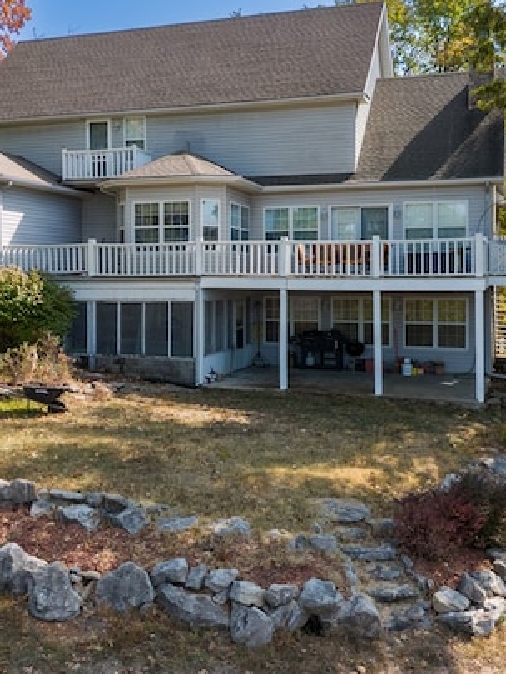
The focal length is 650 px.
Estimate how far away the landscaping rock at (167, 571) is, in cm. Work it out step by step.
Endpoints: (150, 572), (188, 572)
Real size ~ 33.5 cm
Size in pixels = 188 - 150 = 38 px
Depth = focal length * real size / size in pixels = 650 * 33.5 / 38 = 573.0 cm
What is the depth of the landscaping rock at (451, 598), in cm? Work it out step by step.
Endpoints: (431, 600), (469, 600)
Real size ~ 34.0 cm
Size in pixels = 469 - 431 = 38 px
Depth = focal length * real size / size in pixels = 650 * 34.0 / 38 = 581.6 cm
